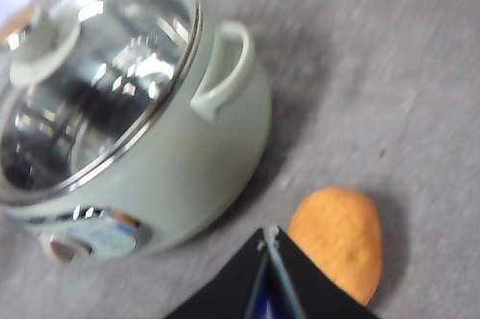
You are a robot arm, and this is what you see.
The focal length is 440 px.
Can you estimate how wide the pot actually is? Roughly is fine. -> Looks like 8 inches.
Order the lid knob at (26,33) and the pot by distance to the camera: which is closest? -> Going with the lid knob.
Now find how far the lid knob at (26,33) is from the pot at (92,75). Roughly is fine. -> Roughly 5 inches in a straight line.
